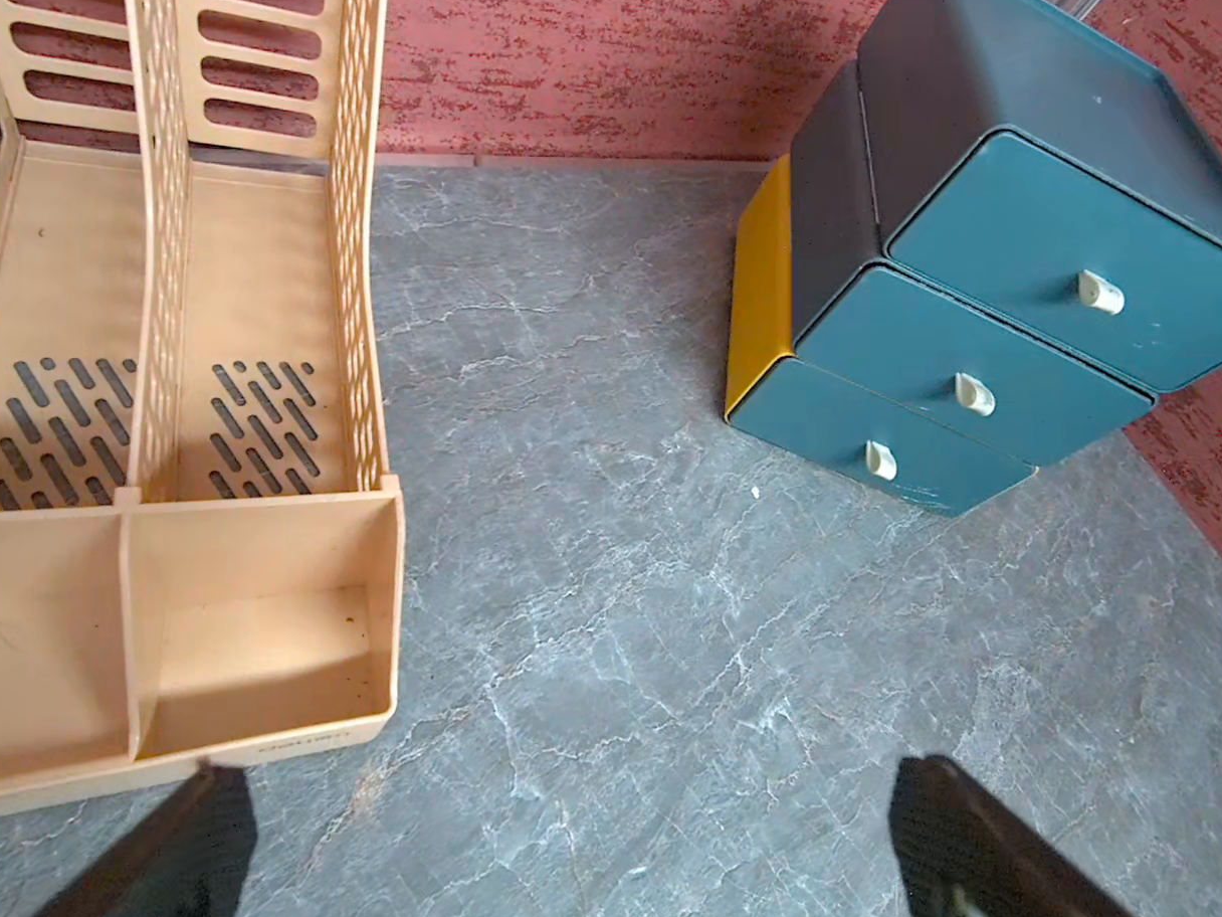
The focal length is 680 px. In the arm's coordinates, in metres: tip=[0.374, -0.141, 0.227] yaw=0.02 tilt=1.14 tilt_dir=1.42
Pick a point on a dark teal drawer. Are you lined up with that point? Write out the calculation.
Dark teal drawer: pixel (1058, 272)
Where the gripper would land if lowered straight down: (373, 892)
Error right in the picture ≈ 0.256 m
Error up in the picture ≈ 0.222 m
Picture right, in the arm's axes = (cos(yaw), sin(yaw)) = (cos(0.02), sin(0.02)) = (1.000, 0.020)
Picture up, in the arm's axes = (-sin(yaw), cos(yaw)) = (-0.020, 1.000)
Move = error right × picture right + error up × picture up = 0.256 × (1.000, 0.020) + 0.222 × (-0.020, 1.000) = (0.252, 0.227) m
Target = tip + move = (0.374, -0.141) + (0.252, 0.227) = (0.626, 0.086) m
Distance to move = √(0.252² + 0.227²) = 0.339 m
Lined up (within 0.02 m)? 0.339 ≥ 0.02, so no
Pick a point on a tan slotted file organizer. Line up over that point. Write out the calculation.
Tan slotted file organizer: pixel (55, 627)
Where the gripper would land if lowered straight down: (373, 892)
Error right in the picture ≈ -0.126 m
Error up in the picture ≈ 0.069 m
Picture right, in the arm's axes = (cos(yaw), sin(yaw)) = (cos(0.02), sin(0.02)) = (1.000, 0.020)
Picture up, in the arm's axes = (-sin(yaw), cos(yaw)) = (-0.020, 1.000)
Move = error right × picture right + error up × picture up = -0.126 × (1.000, 0.020) + 0.069 × (-0.020, 1.000) = (-0.127, 0.066) m
Target = tip + move = (0.374, -0.141) + (-0.127, 0.066) = (0.247, -0.075) m
Distance to move = √((-0.127)² + 0.066²) = 0.143 m
Lined up to begin with (within 0.02 m)? 0.143 ≥ 0.02, so no
